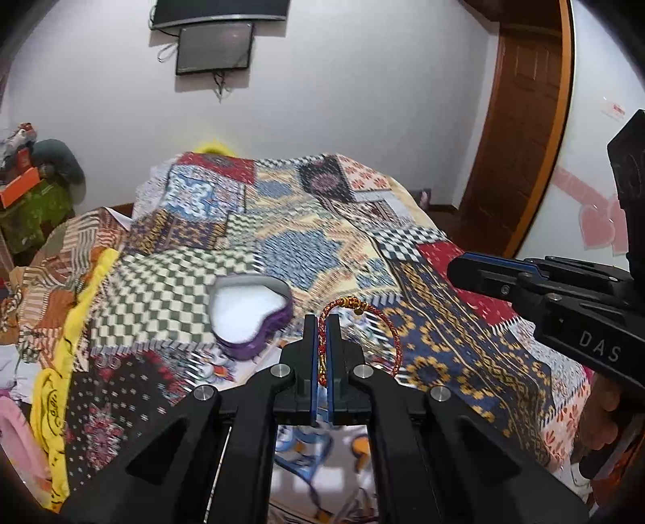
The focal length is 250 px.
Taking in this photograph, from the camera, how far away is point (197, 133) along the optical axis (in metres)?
1.12

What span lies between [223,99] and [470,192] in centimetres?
204.8

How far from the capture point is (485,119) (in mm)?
1533

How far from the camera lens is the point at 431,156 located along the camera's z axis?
1.73m

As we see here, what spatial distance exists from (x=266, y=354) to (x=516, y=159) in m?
2.09

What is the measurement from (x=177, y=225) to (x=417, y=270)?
1.490ft

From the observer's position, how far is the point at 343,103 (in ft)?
4.24

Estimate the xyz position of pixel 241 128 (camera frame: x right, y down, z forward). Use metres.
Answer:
(-0.460, -0.737, 1.204)

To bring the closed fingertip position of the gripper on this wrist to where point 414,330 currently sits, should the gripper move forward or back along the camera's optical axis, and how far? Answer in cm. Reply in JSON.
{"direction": "forward", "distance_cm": 10.9}

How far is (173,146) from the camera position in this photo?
1.10m

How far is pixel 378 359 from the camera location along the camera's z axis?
0.21 m

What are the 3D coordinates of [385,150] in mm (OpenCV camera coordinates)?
(434, -769, 1585)

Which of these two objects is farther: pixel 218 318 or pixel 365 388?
pixel 218 318

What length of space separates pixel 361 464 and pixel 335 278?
0.22 m

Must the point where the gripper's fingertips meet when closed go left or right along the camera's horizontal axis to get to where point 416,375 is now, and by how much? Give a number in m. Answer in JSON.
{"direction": "right", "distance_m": 0.084}

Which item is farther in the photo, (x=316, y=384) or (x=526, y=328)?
(x=526, y=328)

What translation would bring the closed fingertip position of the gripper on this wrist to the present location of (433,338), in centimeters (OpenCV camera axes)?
(11.4, 4.7, 9.9)

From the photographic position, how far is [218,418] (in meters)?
0.06

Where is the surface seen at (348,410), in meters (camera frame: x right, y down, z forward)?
(0.008, 0.046, 0.066)

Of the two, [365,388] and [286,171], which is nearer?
[365,388]

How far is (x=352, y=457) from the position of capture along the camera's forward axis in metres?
0.13

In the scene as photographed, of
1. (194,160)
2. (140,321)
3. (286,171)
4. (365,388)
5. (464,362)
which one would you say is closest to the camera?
(365,388)

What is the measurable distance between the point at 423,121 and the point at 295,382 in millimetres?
1927

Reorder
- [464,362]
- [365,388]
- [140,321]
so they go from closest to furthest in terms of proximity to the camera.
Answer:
[365,388]
[464,362]
[140,321]

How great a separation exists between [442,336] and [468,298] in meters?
0.11

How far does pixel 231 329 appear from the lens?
0.24m

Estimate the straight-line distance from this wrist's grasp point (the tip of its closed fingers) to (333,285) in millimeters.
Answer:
171
